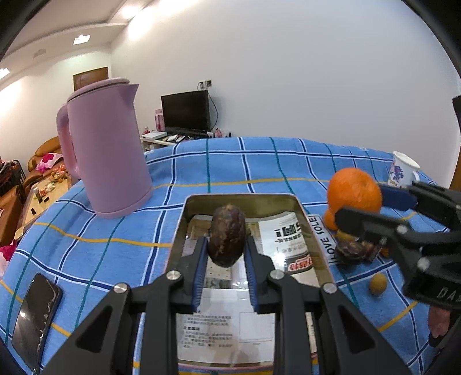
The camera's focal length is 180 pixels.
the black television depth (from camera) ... 1.71 meters.
